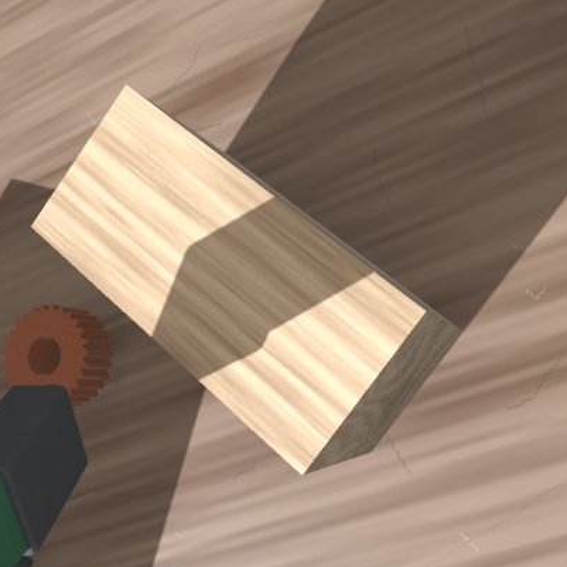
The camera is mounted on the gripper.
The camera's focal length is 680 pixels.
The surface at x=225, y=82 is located 10.5cm from the end effector's fingertips.
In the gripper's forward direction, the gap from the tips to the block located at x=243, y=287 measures 1.9cm.
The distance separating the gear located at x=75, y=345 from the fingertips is 9.2cm.
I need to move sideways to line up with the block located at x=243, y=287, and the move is 2.5cm to the left.
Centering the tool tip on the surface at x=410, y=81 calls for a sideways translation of 0.4cm to the right.
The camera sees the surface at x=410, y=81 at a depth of 15.3cm.
